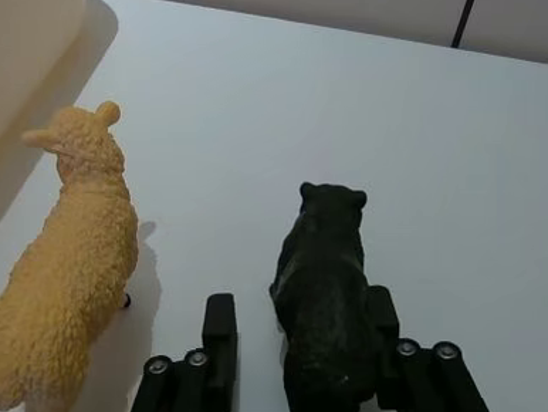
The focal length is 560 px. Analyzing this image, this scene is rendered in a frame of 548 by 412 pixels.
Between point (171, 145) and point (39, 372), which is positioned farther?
point (171, 145)

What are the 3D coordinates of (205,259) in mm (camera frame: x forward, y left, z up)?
(221, 27, -21)

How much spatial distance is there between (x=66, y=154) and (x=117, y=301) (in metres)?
0.05

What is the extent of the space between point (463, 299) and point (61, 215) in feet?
0.50

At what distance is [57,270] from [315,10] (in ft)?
0.89

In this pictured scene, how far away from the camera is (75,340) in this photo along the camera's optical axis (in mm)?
138

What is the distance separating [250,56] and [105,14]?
3.66 inches

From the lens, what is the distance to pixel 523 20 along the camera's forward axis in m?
0.35

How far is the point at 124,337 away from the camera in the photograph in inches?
7.58

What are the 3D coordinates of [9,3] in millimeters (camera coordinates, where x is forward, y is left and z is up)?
(216, 103, 79)

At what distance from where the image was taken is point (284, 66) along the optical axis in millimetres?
319

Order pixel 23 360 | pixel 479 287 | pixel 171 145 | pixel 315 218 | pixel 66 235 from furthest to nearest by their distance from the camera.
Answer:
pixel 171 145, pixel 479 287, pixel 315 218, pixel 66 235, pixel 23 360

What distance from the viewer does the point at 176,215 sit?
0.768 ft

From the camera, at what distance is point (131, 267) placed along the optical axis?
6.58 inches

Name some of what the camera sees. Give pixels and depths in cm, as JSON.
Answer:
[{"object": "black animal toy", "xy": [322, 280], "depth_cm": 15.4}, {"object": "yellow sheep toy", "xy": [67, 264], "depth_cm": 14.4}]

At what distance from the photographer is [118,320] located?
0.645 ft

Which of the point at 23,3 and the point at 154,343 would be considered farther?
the point at 23,3

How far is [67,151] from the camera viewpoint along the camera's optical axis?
6.40 inches
